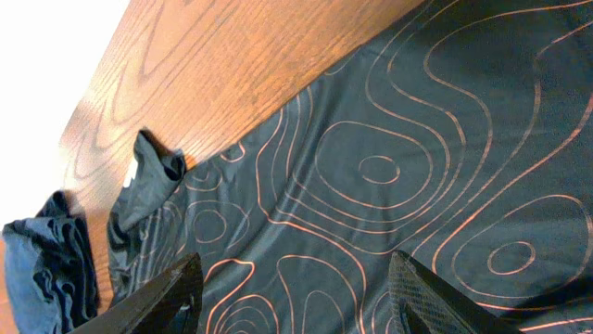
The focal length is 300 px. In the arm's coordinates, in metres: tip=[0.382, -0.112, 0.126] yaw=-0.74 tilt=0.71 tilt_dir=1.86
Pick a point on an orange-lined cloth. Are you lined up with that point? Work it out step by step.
Orange-lined cloth: pixel (418, 139)
Where the gripper would land if it went straight down: (412, 203)
Offset right in the picture: about 0.002 m
Offset up in the picture: about 0.044 m
Picture right, in the arm's axes = (cos(yaw), sin(yaw)) = (cos(-0.74), sin(-0.74)) = (0.738, -0.674)
Picture up, in the arm's axes = (-sin(yaw), cos(yaw)) = (0.674, 0.738)
Move = offset right * picture right + offset up * picture up = 0.002 * (0.738, -0.674) + 0.044 * (0.674, 0.738) = (0.031, 0.031) m
Goal = tip + move = (0.382, -0.112) + (0.031, 0.031) = (0.413, -0.081) m
Length of the move = sqrt(0.031^2 + 0.031^2) = 0.044 m
Lined up (within 0.02 m)? 0.044 >= 0.02, so no
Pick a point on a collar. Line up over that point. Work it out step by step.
Collar: pixel (148, 176)
Where the gripper would land if it went straight down: (412, 203)
Offset right in the picture: about -0.332 m
Offset up in the picture: about -0.008 m, after correcting for the viewing angle (in raw pixels, the point is above the landing spot)
Picture right, in the arm's axes = (cos(yaw), sin(yaw)) = (cos(-0.74), sin(-0.74)) = (0.738, -0.674)
Picture up, in the arm's axes = (-sin(yaw), cos(yaw)) = (0.674, 0.738)
Move = offset right * picture right + offset up * picture up = -0.332 * (0.738, -0.674) + (-0.008) * (0.674, 0.738) = (-0.250, 0.218) m
Goal = tip + move = (0.382, -0.112) + (-0.250, 0.218) = (0.132, 0.106) m
Length of the move = sqrt((-0.250)^2 + 0.218^2) = 0.332 m
Already lined up (within 0.02 m)? 0.332 >= 0.02, so no
